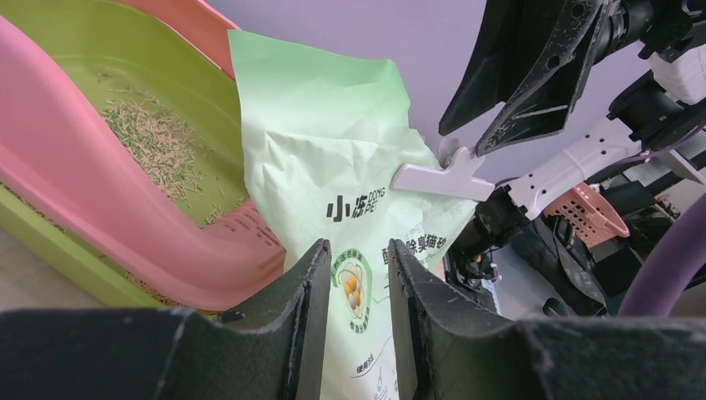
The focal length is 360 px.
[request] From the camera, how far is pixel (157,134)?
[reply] 42.1 cm
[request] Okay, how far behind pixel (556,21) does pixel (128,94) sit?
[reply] 18.8 cm
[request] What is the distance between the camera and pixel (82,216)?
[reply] 22.2 cm
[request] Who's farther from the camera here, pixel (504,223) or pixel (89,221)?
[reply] Pixel (504,223)
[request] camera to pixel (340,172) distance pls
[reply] 18.4 cm
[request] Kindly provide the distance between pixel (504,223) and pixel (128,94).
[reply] 58.5 cm
